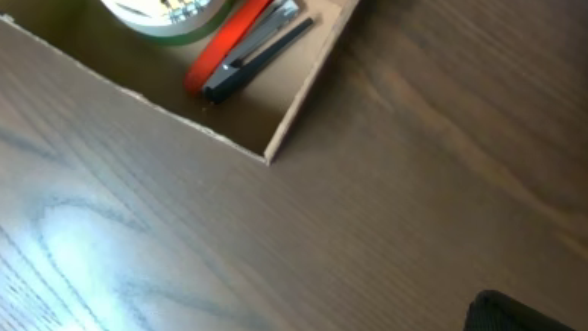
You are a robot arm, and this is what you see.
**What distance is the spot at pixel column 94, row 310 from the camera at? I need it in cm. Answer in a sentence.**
In camera coordinates, the spot at pixel column 94, row 310 has a depth of 35.6 cm.

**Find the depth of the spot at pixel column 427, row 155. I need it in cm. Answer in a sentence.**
The z-distance from the camera to the spot at pixel column 427, row 155 is 37.3 cm.

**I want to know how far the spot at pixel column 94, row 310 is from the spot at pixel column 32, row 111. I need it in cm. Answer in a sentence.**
The estimated distance from the spot at pixel column 32, row 111 to the spot at pixel column 94, row 310 is 15.9 cm.

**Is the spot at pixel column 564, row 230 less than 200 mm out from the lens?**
no

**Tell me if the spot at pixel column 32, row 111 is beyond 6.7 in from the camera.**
yes

